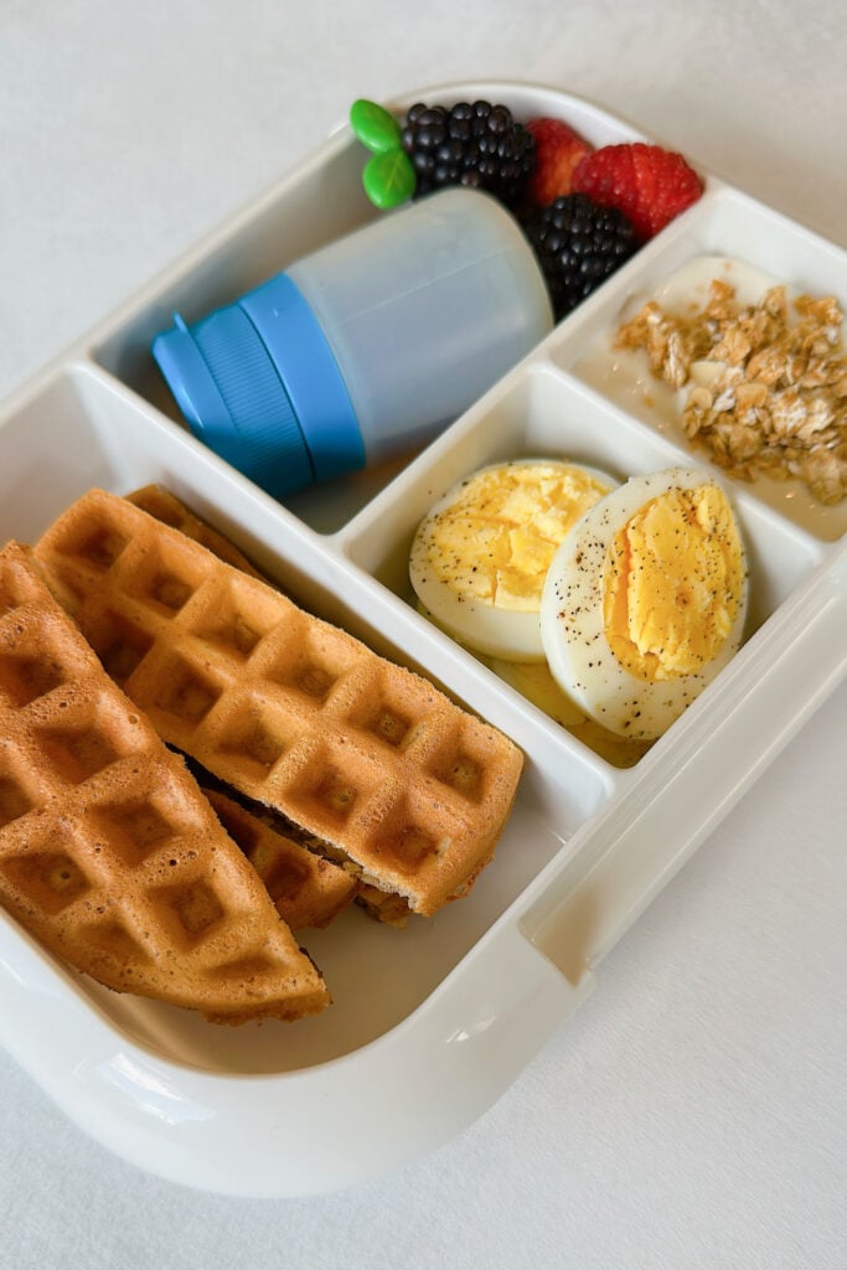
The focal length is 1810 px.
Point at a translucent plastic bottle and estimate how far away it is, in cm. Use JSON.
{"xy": [362, 340], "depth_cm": 37.7}
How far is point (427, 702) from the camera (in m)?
0.347
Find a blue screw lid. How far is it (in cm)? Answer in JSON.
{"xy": [264, 388], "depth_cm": 37.6}
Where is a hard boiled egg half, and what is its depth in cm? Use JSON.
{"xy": [645, 599], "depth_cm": 34.9}
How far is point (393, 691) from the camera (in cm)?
35.0
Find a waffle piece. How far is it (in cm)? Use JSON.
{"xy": [287, 703], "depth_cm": 34.3}
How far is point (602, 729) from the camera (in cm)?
36.0
